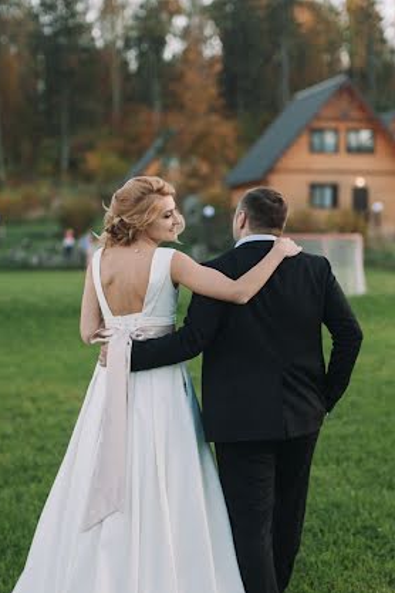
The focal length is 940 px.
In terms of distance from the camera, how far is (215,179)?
54.8m

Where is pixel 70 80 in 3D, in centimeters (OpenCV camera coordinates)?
(-941, -1597, 7001)

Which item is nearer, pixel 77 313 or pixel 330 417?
pixel 330 417

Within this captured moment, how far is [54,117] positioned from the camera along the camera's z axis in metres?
70.5

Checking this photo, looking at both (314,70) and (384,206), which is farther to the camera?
(314,70)

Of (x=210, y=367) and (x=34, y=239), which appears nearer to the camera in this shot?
(x=210, y=367)

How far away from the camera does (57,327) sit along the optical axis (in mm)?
18445

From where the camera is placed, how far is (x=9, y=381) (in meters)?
12.5

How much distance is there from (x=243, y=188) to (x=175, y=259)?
47935mm

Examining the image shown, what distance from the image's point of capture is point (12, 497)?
280 inches

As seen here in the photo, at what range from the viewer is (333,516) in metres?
6.54

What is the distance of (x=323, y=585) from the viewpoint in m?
5.25

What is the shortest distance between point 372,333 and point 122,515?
1354cm

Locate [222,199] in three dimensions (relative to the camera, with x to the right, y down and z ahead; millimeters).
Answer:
(1310, -5077, 49457)

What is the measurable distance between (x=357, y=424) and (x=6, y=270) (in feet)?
106

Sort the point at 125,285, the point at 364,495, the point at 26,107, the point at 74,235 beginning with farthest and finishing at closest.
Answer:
the point at 26,107 > the point at 74,235 > the point at 364,495 > the point at 125,285

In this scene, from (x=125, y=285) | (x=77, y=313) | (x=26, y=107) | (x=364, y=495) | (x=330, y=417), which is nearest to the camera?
(x=125, y=285)

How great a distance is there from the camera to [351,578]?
17.5 feet

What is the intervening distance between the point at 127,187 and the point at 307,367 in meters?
1.17

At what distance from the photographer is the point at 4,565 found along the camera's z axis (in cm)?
565

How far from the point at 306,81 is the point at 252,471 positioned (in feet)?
251

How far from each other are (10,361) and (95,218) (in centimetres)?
3876

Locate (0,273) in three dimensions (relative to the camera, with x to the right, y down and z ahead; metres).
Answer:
(-7.98, -0.92, 38.05)
